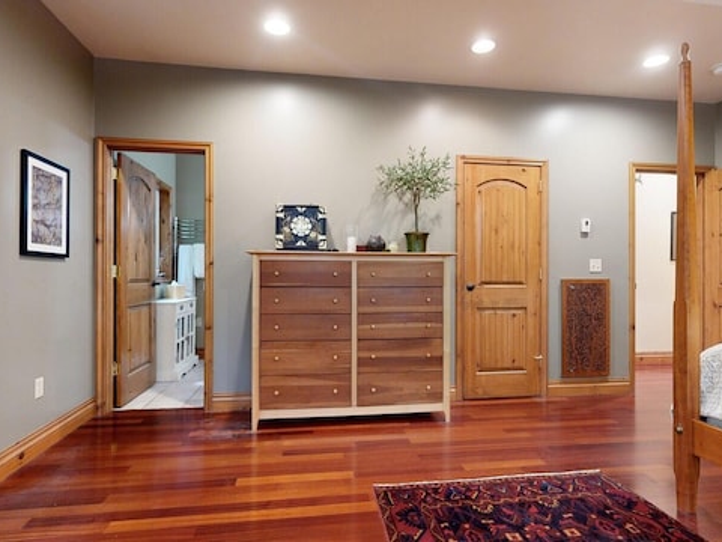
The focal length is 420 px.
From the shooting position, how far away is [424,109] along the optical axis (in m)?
3.51

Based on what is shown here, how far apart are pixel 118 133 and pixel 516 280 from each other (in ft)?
11.2

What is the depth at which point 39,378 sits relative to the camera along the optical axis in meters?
2.47

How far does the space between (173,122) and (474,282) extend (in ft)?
8.94

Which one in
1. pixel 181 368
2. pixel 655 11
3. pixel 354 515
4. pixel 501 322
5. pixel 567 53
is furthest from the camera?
pixel 181 368

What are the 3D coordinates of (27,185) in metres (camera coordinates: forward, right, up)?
(2.33, -1.87, 0.48)

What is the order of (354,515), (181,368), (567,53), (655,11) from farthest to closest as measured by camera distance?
(181,368) → (567,53) → (655,11) → (354,515)

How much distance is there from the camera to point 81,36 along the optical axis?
2.84 metres

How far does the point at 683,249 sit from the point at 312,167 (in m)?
2.47

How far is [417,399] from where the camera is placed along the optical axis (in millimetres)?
2982

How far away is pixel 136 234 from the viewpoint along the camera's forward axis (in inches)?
139

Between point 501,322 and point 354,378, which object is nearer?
point 354,378

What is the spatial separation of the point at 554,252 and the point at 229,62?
3079 mm

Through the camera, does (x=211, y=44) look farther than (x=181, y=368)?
No

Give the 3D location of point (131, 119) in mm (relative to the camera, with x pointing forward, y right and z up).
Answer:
(3180, -1754, 1155)

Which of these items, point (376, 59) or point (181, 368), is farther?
point (181, 368)

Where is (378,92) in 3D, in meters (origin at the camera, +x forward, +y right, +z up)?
(3.44, 0.14, 1.47)

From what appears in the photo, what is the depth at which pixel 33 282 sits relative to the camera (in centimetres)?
241

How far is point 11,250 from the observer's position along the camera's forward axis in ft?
7.27

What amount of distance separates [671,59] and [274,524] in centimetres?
398

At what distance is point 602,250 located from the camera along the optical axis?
3.73 metres

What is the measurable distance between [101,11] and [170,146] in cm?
93

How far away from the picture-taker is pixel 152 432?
9.19ft
